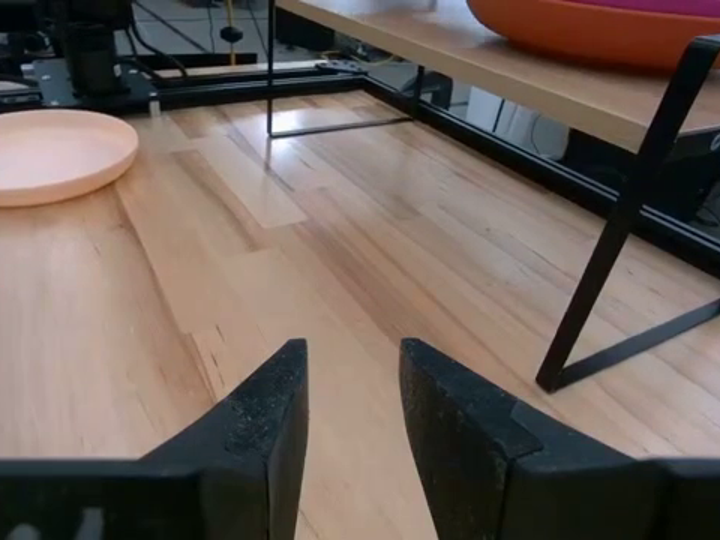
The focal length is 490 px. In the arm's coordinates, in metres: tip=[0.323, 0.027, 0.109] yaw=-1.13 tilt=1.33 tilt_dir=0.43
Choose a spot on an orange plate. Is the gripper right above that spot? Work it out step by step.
Orange plate: pixel (587, 35)
Where the gripper would land: below the image
Error right in the image ≈ 0.122 m
Error up in the image ≈ 0.183 m
Image right, in the arm's axes = (cos(yaw), sin(yaw)) = (cos(-1.13), sin(-1.13)) = (0.427, -0.904)
Image up, in the arm's axes = (-sin(yaw), cos(yaw)) = (0.904, 0.427)
Move = error right · image right + error up · image up = 0.122 · (0.427, -0.904) + 0.183 · (0.904, 0.427) = (0.218, -0.032) m
Target = tip + move = (0.323, 0.027) + (0.218, -0.032) = (0.541, -0.005) m
Length of the move = √(0.218² + (-0.032)²) = 0.220 m
Lined up (within 0.02 m)? 0.220 ≥ 0.02, so no
